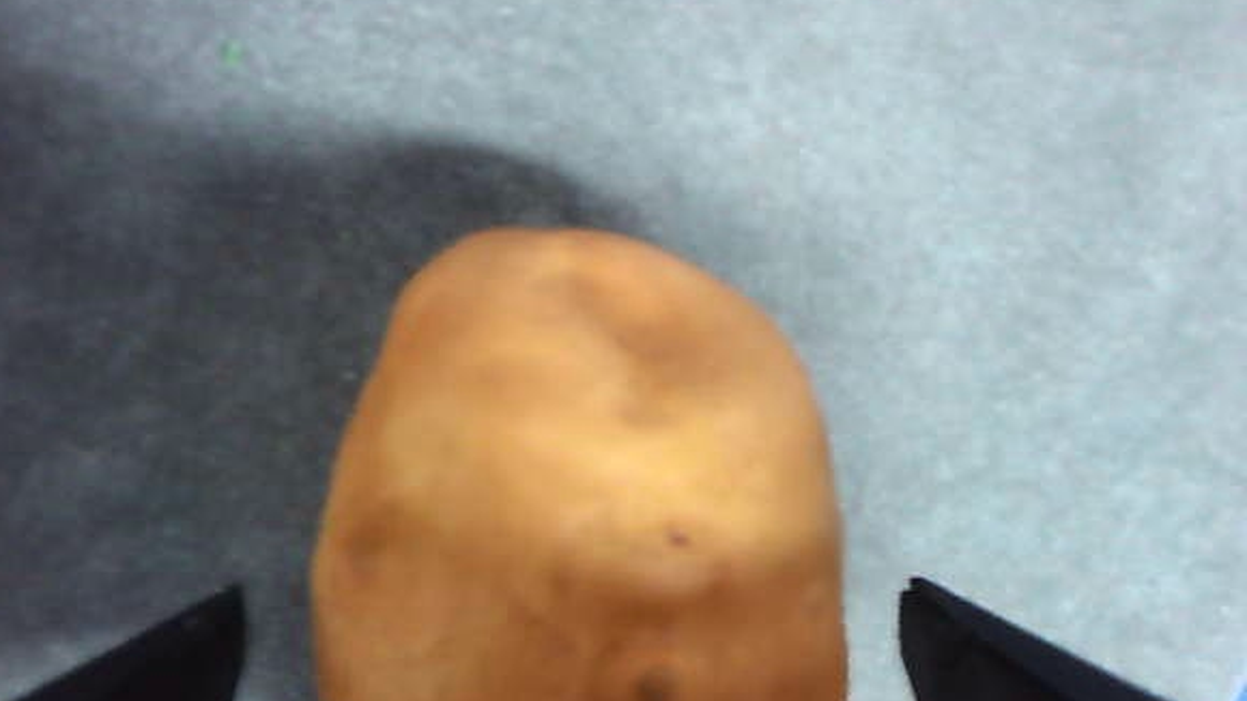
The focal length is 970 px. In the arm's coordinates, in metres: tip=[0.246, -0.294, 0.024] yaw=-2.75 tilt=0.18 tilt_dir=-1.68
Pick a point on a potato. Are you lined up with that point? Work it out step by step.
Potato: pixel (581, 590)
Spot straight below the gripper: (574, 615)
Error right in the picture ≈ -0.002 m
Error up in the picture ≈ 0.018 m
Picture right, in the arm's axes = (cos(yaw), sin(yaw)) = (cos(-2.75), sin(-2.75)) = (-0.924, -0.382)
Picture up, in the arm's axes = (-sin(yaw), cos(yaw)) = (0.382, -0.924)
Move = error right × picture right + error up × picture up = -0.002 × (-0.924, -0.382) + 0.018 × (0.382, -0.924) = (0.009, -0.016) m
Goal = tip + move = (0.246, -0.294) + (0.009, -0.016) = (0.255, -0.310) m
Length of the move = √(0.009² + (-0.016)²) = 0.018 m
Lined up (within 0.02 m)? 0.018 < 0.02, so yes
